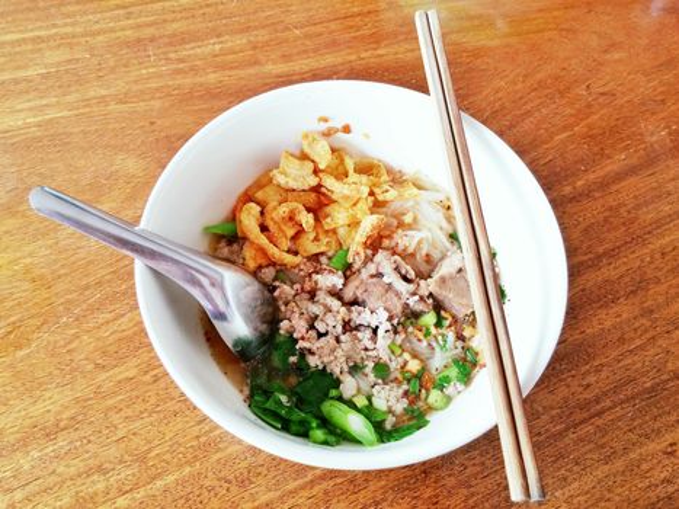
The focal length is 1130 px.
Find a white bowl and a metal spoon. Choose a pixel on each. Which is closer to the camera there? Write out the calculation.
White bowl: pixel (403, 149), depth ≈ 57.1 cm
Metal spoon: pixel (178, 265), depth ≈ 49.7 cm
Compare the depths: 49.7 < 57.1
Closer: metal spoon
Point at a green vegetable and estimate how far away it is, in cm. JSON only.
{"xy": [349, 422], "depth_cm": 50.8}
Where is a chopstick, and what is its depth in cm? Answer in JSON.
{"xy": [480, 272], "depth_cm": 49.9}
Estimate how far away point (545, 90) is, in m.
0.604
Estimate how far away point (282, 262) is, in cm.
54.9
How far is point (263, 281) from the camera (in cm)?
54.7
